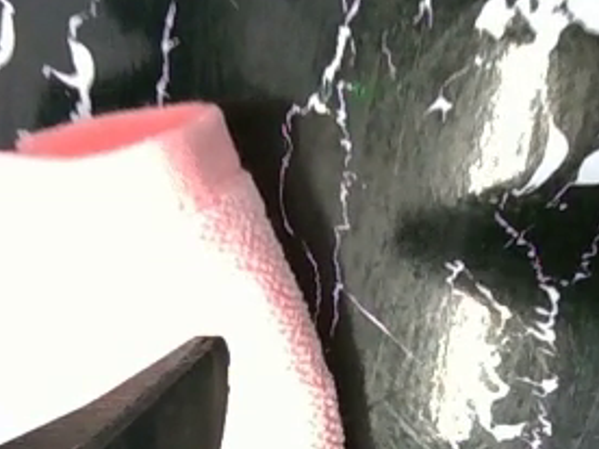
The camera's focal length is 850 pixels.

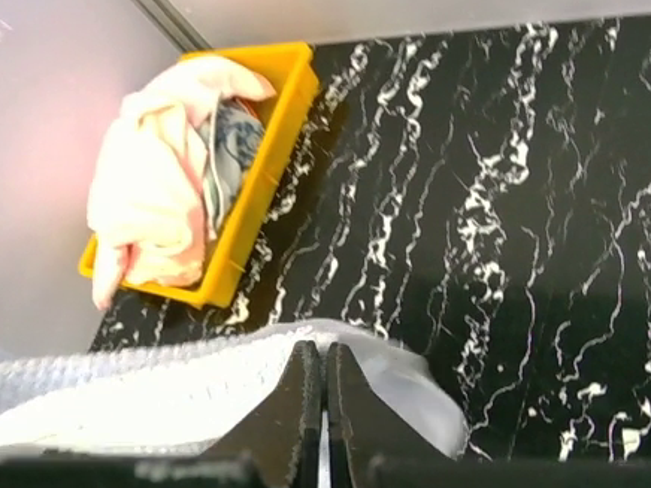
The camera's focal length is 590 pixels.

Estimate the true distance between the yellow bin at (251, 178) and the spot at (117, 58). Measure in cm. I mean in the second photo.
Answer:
approximately 31.7 cm
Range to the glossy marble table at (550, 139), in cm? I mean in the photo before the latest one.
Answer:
approximately 15.3 cm
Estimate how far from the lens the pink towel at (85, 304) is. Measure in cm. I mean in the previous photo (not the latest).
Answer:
approximately 22.4 cm
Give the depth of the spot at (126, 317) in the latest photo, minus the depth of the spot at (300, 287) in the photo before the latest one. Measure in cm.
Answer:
61.4 cm
